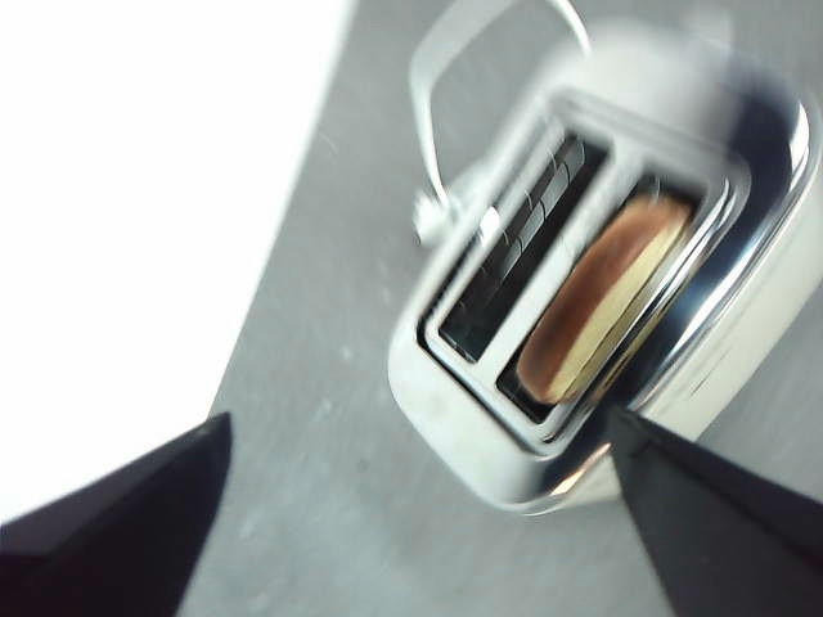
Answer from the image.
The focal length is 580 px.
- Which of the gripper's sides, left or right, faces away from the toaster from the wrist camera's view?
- Left.
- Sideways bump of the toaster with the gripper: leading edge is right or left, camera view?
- Right.
